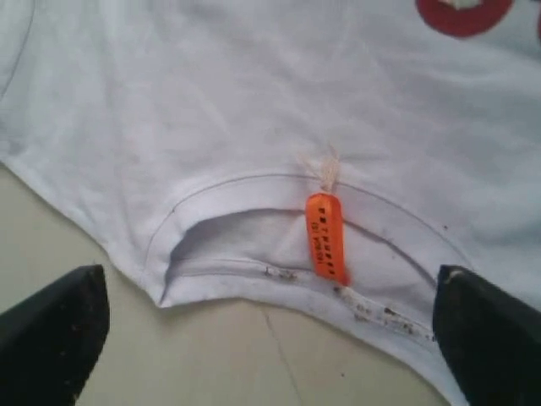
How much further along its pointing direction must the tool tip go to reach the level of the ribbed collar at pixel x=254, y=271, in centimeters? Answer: 10.4 centimeters
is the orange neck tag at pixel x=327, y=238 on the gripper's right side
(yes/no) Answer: yes
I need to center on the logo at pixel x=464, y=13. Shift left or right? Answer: right
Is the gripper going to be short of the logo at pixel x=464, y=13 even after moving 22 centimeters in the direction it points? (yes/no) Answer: no
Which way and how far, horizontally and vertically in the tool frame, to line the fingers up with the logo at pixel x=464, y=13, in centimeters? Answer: right: 8.2 centimeters; up: 7.7 centimeters
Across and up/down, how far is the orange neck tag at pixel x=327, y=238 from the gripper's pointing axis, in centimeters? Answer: right: 2.7 centimeters; down: 2.5 centimeters
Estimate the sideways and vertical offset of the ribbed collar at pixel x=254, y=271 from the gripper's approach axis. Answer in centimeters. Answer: left: 1.0 centimeters; down: 5.8 centimeters
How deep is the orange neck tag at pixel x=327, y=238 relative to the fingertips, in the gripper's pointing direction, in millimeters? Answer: 81 millimeters
